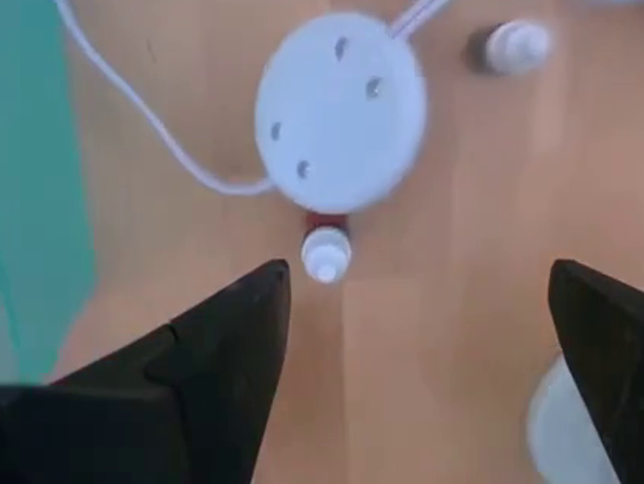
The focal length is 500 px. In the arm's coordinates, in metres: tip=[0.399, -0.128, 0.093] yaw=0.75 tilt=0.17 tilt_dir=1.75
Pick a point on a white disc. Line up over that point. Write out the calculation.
White disc: at (339, 111)
Where the gripper would land: (368, 197)
Offset right in the picture ≈ -0.013 m
Offset up in the picture ≈ 0.036 m
Picture right, in the arm's axes = (cos(yaw), sin(yaw)) = (cos(0.75), sin(0.75)) = (0.732, 0.682)
Picture up, in the arm's axes = (-sin(yaw), cos(yaw)) = (-0.682, 0.732)
Move = offset right × picture right + offset up × picture up = -0.013 × (0.732, 0.682) + 0.036 × (-0.682, 0.732) = (-0.034, 0.017) m
New position = tip + move = (0.399, -0.128) + (-0.034, 0.017) = (0.365, -0.111) m
Length of the move = √((-0.034)² + 0.017²) = 0.038 m
Already lined up (within 0.02 m)? 0.038 ≥ 0.02, so no
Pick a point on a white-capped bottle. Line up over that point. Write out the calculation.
White-capped bottle: at (325, 252)
Where the gripper would land: (368, 197)
Offset right in the picture ≈ -0.017 m
Offset up in the picture ≈ -0.013 m
Picture right, in the arm's axes = (cos(yaw), sin(yaw)) = (cos(0.75), sin(0.75)) = (0.732, 0.682)
Picture up, in the arm's axes = (-sin(yaw), cos(yaw)) = (-0.682, 0.732)
Move = offset right × picture right + offset up × picture up = -0.017 × (0.732, 0.682) + (-0.013) × (-0.682, 0.732) = (-0.004, -0.021) m
New position = tip + move = (0.399, -0.128) + (-0.004, -0.021) = (0.395, -0.149) m
Length of the move = √((-0.004)² + (-0.021)²) = 0.021 m
Already lined up (within 0.02 m)? 0.021 ≥ 0.02, so no
